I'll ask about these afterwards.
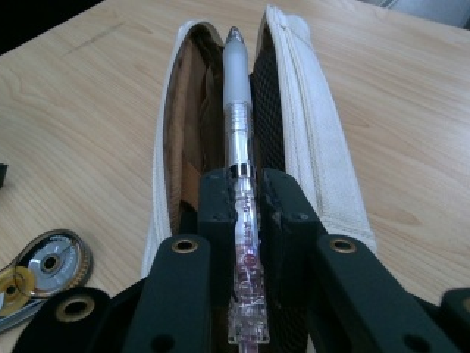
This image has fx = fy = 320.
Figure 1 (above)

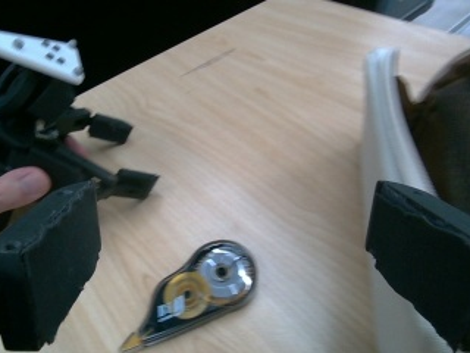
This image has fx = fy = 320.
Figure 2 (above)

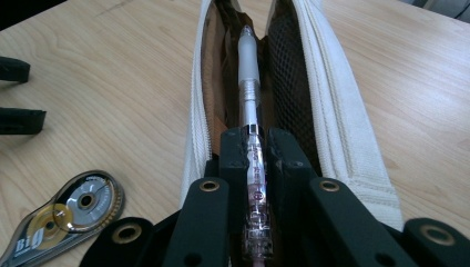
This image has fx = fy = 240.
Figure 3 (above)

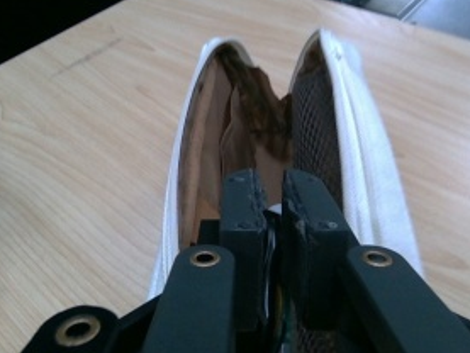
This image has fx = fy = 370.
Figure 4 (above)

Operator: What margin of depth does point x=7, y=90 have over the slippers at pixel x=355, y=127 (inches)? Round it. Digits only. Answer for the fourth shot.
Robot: 9
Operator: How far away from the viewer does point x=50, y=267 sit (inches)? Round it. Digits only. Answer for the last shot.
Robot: 9
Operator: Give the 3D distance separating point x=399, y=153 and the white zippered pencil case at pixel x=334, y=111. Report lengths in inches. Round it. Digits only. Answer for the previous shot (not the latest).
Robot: 6
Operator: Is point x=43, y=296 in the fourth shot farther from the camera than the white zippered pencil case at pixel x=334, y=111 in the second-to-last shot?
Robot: yes
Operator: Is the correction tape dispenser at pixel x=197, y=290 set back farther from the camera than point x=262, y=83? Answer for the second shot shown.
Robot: no
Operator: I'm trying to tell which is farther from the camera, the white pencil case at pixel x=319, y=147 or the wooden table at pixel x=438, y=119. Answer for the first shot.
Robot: wooden table
